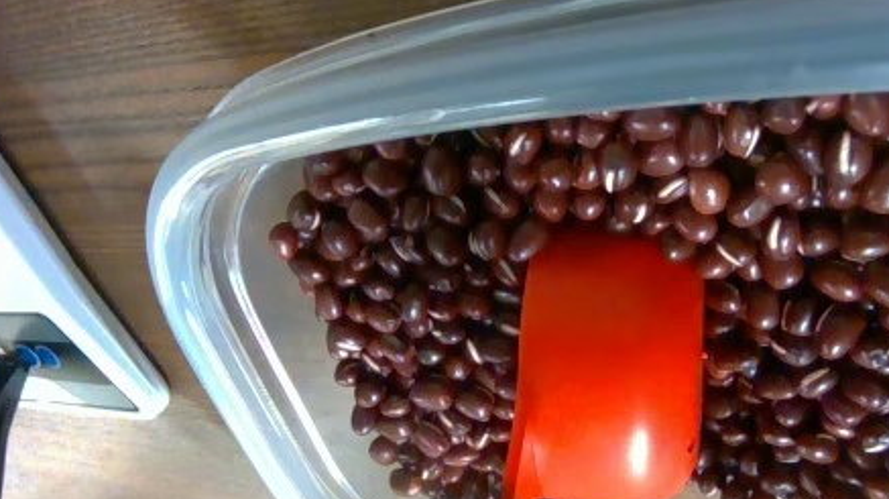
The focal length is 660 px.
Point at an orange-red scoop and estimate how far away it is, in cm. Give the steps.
Pixel: (611, 341)
Opposite edges: (518, 385), (700, 405)
Span in the image = sqrt((700 - 518)^2 + (405 - 385)^2) = 183 px
Physical span: about 2.9 cm
Distance from the camera = focal length * physical span / span in the image = 660 * 2.9 / 183 = 10.5 cm
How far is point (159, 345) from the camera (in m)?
0.26
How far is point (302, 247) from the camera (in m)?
0.12
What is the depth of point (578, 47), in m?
0.07
